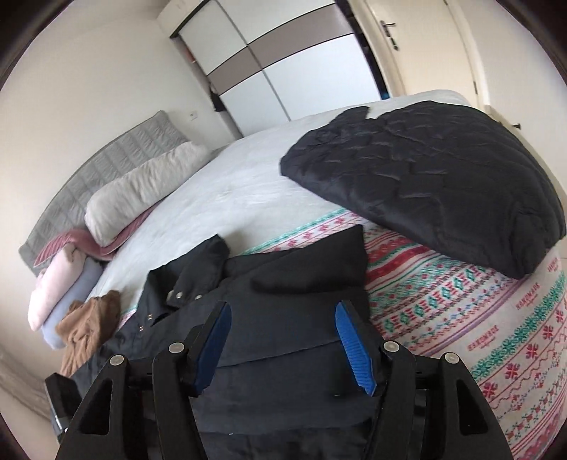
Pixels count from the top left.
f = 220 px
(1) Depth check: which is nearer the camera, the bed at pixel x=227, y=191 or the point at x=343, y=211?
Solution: The point at x=343, y=211.
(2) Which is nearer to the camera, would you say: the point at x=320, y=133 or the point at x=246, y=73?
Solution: The point at x=320, y=133.
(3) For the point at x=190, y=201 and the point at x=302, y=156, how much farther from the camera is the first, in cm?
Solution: Approximately 29.7cm.
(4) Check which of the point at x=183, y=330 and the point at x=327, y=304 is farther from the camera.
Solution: The point at x=183, y=330.
